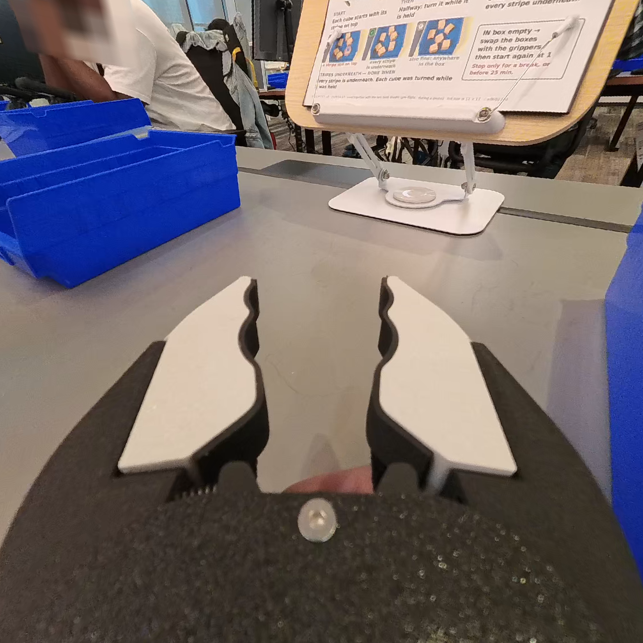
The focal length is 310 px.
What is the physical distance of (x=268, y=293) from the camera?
0.312 metres

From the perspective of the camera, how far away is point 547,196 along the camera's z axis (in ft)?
1.473

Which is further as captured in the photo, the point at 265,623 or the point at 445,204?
the point at 445,204

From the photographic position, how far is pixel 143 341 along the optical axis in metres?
0.270

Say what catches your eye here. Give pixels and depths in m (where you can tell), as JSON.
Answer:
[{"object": "instruction sheet", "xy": [454, 22], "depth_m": 0.285}, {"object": "white shirt", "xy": [158, 82]}]

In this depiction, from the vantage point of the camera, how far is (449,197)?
447mm

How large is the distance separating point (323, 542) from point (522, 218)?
0.471m

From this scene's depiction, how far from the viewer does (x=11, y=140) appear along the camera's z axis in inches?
29.15

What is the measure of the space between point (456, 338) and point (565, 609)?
0.060 metres

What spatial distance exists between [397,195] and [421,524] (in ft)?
1.552

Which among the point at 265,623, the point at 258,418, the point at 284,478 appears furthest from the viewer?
the point at 284,478

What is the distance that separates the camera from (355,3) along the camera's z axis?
33.6 cm

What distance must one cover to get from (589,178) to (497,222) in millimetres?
2935

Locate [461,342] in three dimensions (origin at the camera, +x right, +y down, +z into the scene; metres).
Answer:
(0.041, 0.006, 0.092)

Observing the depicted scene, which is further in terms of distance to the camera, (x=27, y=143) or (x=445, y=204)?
(x=27, y=143)

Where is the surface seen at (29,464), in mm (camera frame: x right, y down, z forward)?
(-174, 84, 193)

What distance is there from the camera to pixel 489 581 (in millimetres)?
46

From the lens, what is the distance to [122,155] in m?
0.498
